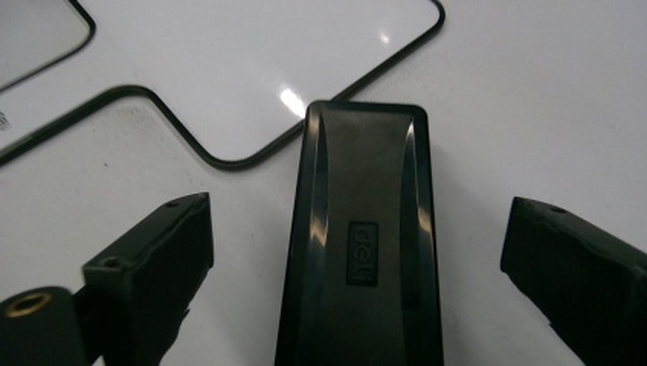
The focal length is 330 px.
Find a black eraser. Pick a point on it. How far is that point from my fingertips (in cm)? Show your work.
Where the fingertips would meet: at (349, 202), depth ≈ 11.2 cm
Black eraser: at (363, 244), depth ≈ 10.7 cm
Forward = object depth - fingertip depth = 10.7 - 11.2 = -0.5 cm
Right of the fingertips ≈ 0.4 cm
Down from the fingertips ≈ 1.3 cm
Distance = sqrt(forward^2 + right^2 + down^2) = sqrt((-0.5)^2 + 0.4^2 + 1.3^2) = 1.4 cm
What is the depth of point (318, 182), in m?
0.12
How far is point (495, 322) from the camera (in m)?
0.12
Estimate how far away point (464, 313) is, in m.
0.12
